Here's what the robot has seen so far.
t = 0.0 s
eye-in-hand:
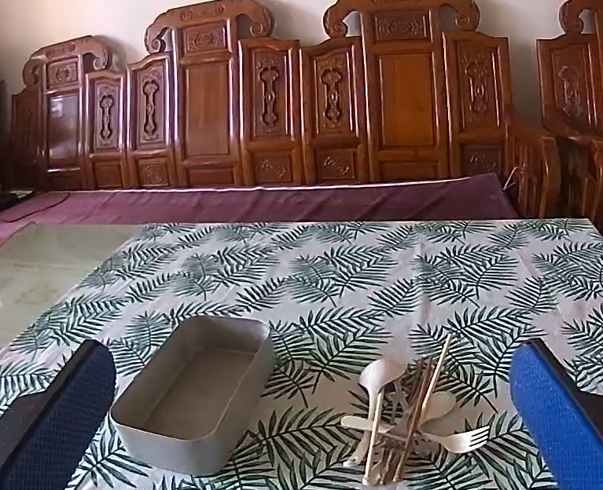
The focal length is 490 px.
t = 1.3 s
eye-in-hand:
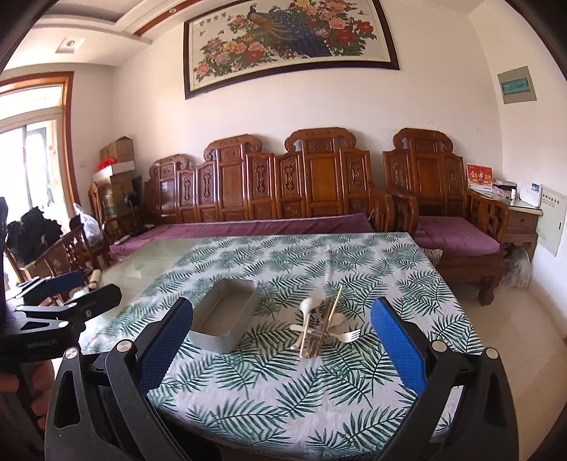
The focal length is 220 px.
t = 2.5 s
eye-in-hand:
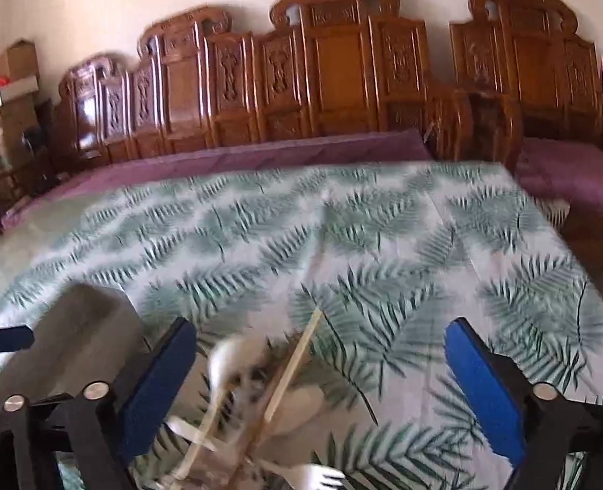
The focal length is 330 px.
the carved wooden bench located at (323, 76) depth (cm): 115.3
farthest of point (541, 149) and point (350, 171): point (541, 149)
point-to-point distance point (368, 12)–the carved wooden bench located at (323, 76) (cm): 32.1
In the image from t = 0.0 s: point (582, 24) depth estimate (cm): 127.1
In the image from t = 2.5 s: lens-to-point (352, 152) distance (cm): 104.2
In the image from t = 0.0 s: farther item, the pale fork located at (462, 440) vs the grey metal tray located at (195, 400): grey metal tray
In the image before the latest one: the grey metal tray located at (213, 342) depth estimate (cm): 38.0
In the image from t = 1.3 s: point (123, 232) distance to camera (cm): 162.6
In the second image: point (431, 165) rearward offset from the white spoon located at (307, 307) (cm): 77.3
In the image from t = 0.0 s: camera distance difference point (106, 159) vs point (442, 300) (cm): 113.8
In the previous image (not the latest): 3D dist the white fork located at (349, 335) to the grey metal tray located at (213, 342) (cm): 26.7
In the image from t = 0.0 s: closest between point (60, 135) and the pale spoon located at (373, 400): pale spoon located at (373, 400)
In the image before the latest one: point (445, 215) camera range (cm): 126.6
